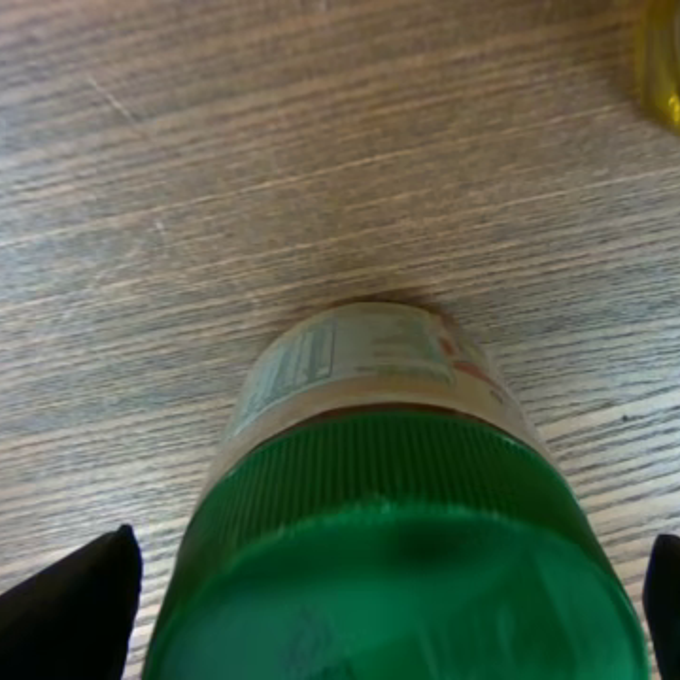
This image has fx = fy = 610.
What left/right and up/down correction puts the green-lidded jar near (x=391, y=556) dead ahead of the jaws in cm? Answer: 0.0 cm right, 1.9 cm up.
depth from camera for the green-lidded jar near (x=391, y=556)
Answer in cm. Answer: 7.0 cm.
